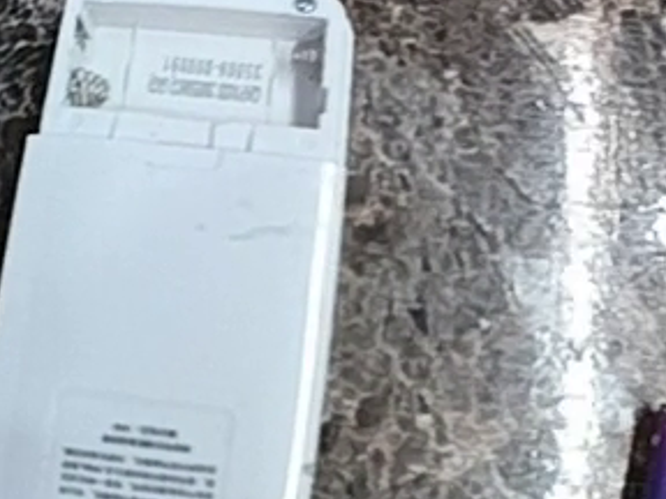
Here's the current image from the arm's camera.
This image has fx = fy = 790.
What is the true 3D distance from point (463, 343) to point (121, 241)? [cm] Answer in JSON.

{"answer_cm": 6.3}

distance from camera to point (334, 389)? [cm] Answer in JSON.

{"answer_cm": 13.9}

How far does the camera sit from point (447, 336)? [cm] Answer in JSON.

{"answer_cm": 14.2}

